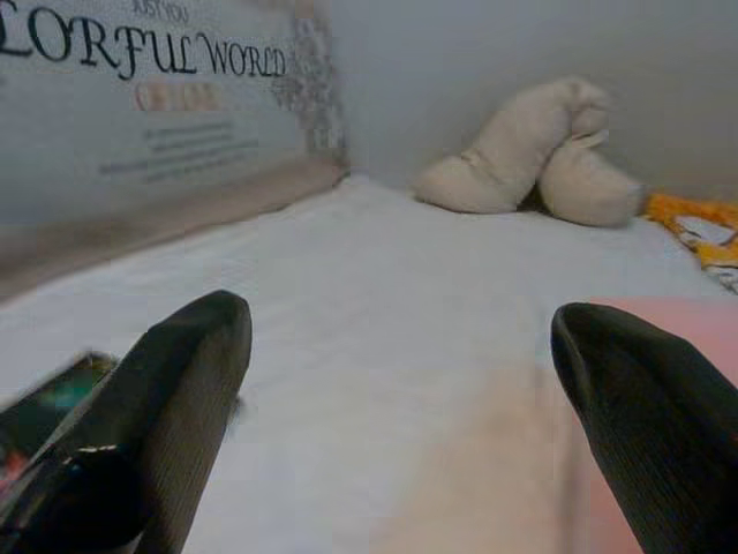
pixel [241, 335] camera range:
3.9 inches
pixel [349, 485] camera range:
12.0 inches
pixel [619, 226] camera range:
36.6 inches
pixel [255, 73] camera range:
35.7 inches
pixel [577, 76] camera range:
40.8 inches
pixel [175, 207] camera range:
29.3 inches
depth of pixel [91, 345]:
17.1 inches
